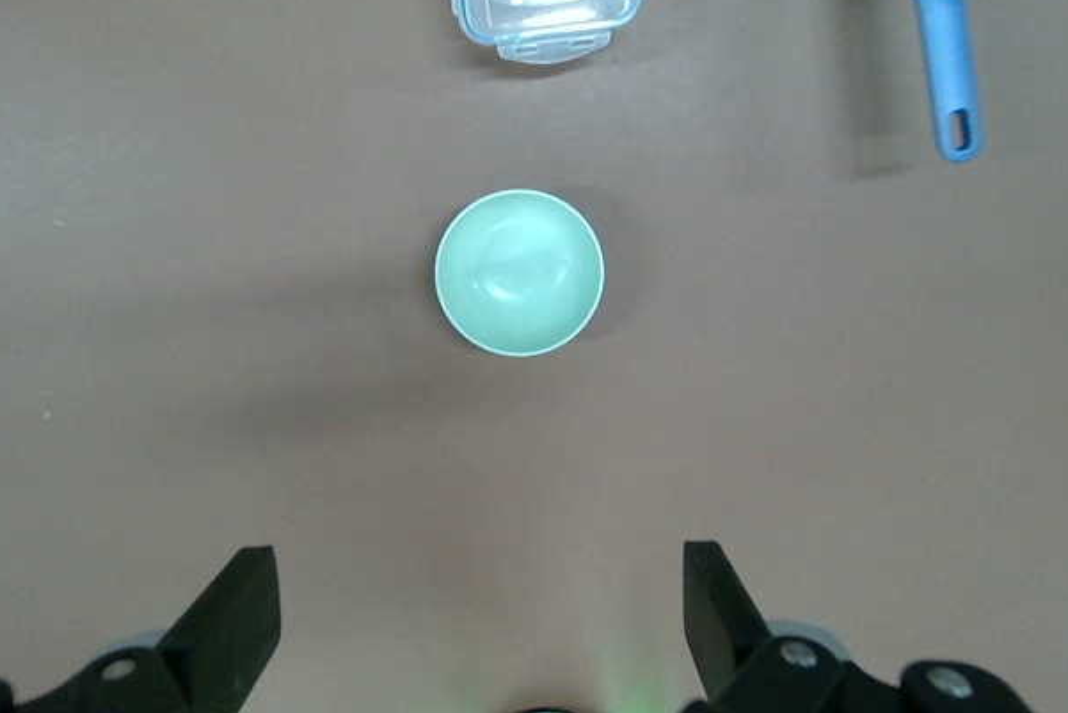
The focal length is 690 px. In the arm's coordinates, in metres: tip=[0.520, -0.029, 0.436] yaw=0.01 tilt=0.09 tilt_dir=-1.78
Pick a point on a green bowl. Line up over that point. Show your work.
Green bowl: at (519, 265)
Where the gripper would land: (518, 274)
Error right in the image ~ 0.001 m
Error up in the image ~ 0.008 m
Image right, in the arm's axes = (cos(yaw), sin(yaw)) = (cos(0.01), sin(0.01)) = (1.000, 0.010)
Image up, in the arm's axes = (-sin(yaw), cos(yaw)) = (-0.010, 1.000)
Move = error right * image right + error up * image up = 0.001 * (1.000, 0.010) + 0.008 * (-0.010, 1.000) = (0.001, 0.008) m
New position = tip + move = (0.520, -0.029) + (0.001, 0.008) = (0.521, -0.021) m
Length of the move = sqrt(0.001**2 + 0.008**2) = 0.008 m
Already lined up (within 0.02 m)? 0.008 < 0.02, so yes
